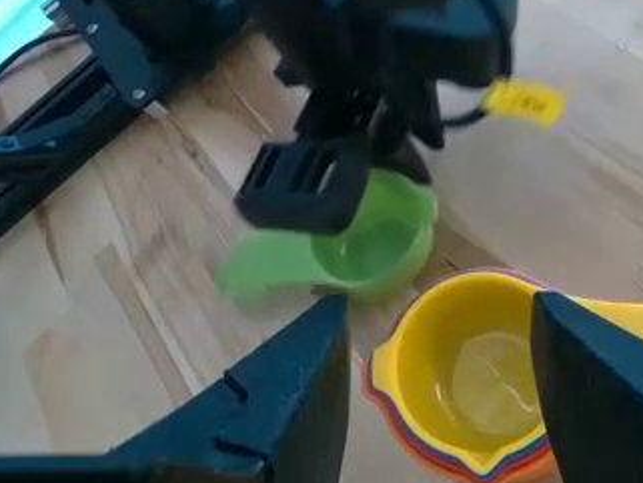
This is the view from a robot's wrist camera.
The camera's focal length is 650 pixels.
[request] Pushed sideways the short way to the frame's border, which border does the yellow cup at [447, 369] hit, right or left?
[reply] Right.
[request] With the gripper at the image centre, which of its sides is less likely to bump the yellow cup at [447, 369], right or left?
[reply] Left.
